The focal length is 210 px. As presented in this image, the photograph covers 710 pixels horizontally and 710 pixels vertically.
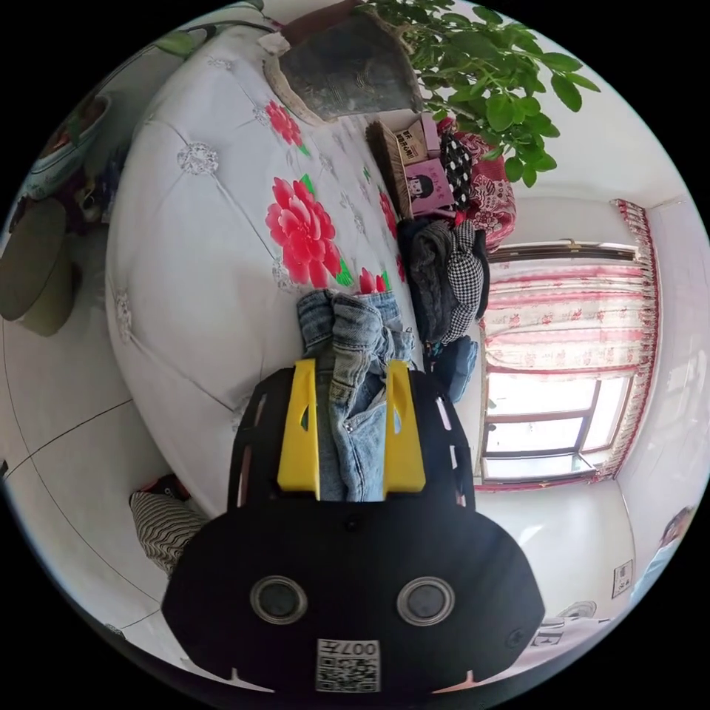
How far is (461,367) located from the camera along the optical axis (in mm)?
826

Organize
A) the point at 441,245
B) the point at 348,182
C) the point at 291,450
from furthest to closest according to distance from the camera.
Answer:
the point at 441,245 → the point at 348,182 → the point at 291,450

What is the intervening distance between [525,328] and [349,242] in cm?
210.3

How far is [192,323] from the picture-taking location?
0.105m

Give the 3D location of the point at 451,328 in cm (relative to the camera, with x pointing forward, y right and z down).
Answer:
(74.5, 36.3, -12.4)

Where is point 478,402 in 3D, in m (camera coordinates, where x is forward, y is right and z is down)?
(2.124, 1.391, 0.482)

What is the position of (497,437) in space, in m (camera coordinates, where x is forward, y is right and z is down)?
(2.342, 1.914, 1.045)

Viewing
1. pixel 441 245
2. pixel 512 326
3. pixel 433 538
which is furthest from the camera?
pixel 512 326

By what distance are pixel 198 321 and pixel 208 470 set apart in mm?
101

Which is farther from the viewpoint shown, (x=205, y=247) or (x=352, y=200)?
(x=352, y=200)

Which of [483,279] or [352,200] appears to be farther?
[483,279]

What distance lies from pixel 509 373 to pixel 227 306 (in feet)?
8.346

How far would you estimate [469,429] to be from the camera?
2.243 meters

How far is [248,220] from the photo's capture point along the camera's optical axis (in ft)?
0.441

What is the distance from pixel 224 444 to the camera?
11.9 centimetres

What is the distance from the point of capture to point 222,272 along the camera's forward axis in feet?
0.394

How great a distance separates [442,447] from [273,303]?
6.26 inches

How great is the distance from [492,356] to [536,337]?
51.6cm

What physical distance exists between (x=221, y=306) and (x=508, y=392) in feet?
8.979

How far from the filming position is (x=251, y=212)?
0.136 meters

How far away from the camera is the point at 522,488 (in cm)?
195.1

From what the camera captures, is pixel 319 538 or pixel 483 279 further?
pixel 483 279

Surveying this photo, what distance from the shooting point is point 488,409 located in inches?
90.83
